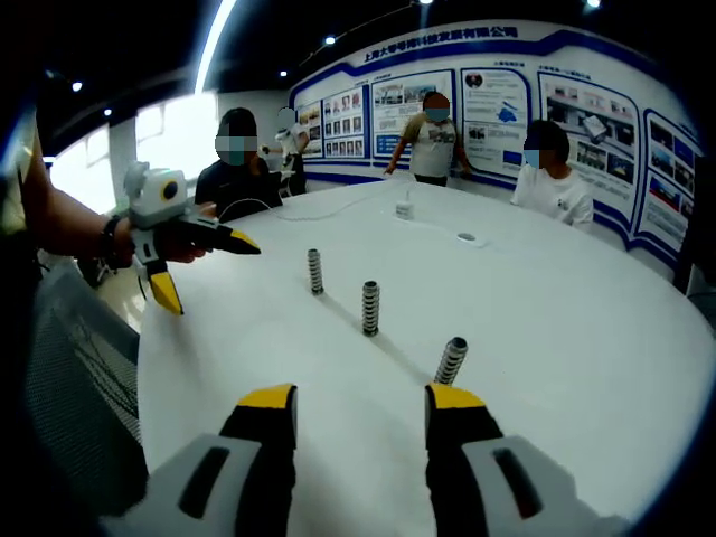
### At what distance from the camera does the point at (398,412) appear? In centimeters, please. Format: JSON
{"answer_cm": 15.8}

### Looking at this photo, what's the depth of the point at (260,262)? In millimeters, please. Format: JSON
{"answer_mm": 382}

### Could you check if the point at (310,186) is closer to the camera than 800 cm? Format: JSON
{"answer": true}

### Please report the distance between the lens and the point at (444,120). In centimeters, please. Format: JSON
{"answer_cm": 154.4}

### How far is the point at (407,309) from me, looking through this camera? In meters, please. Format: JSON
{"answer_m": 0.267}

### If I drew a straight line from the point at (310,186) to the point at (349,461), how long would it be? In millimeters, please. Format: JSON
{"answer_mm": 4680}

